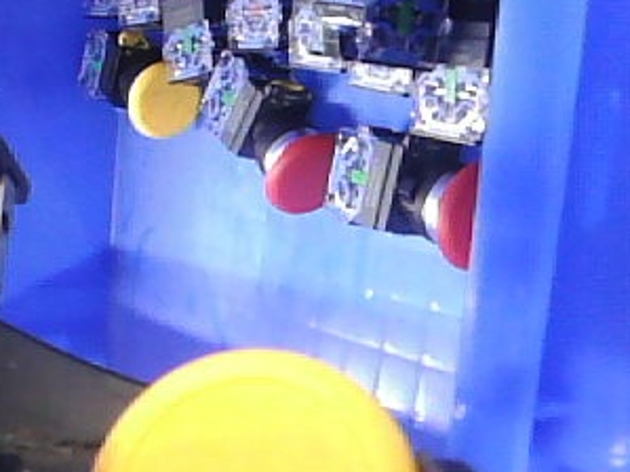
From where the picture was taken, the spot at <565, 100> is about 17.6 cm away.
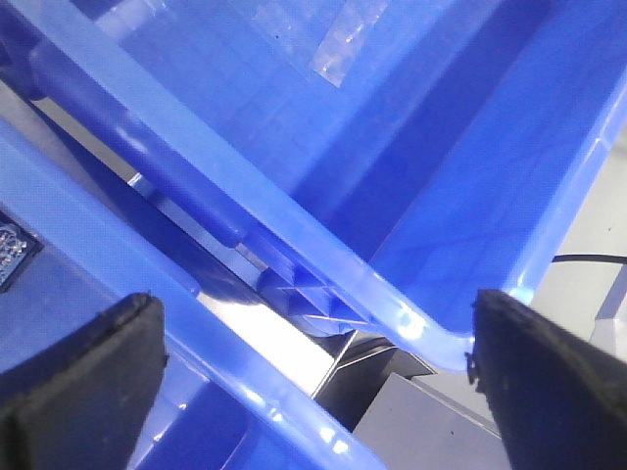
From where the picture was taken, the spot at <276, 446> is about 25.9 cm away.
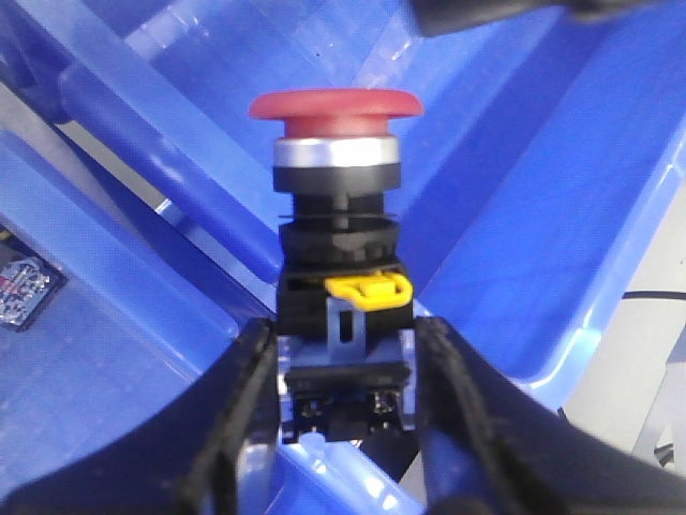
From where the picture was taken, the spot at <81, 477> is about 6.1 cm away.
